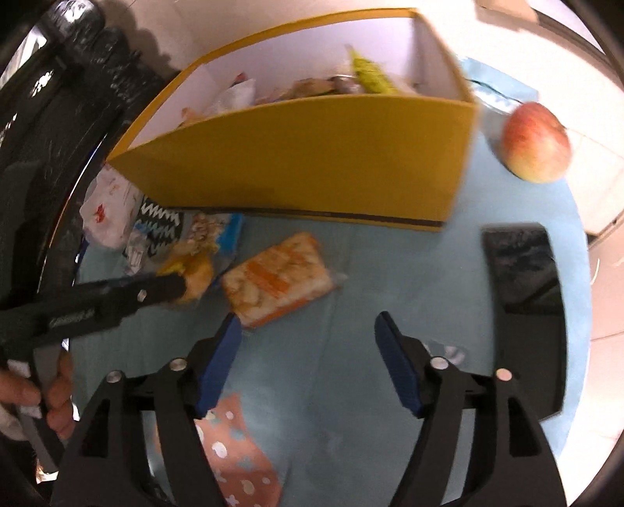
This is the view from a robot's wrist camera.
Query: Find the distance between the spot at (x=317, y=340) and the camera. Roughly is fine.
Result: About 17 cm
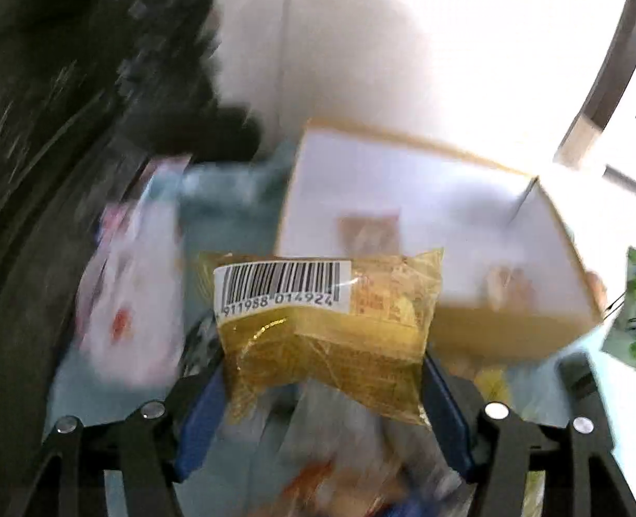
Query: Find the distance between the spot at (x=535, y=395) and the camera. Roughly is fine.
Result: About 29 cm
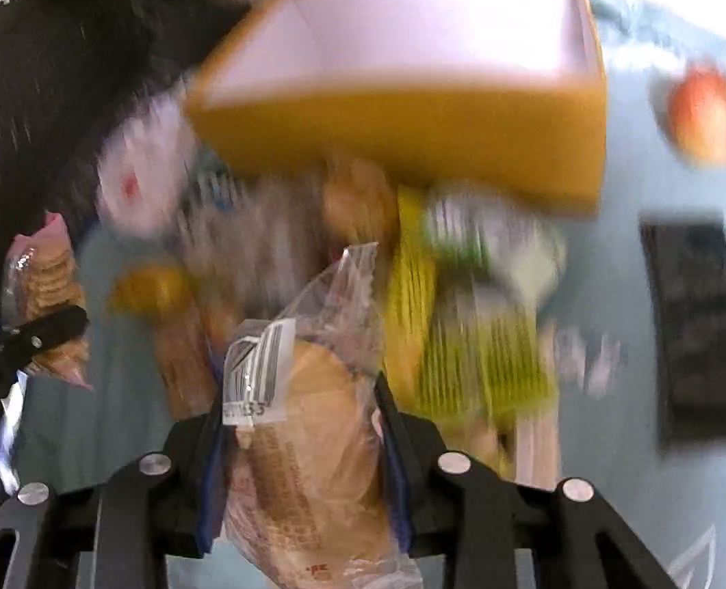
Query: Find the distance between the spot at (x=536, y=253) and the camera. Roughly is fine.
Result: About 22 cm
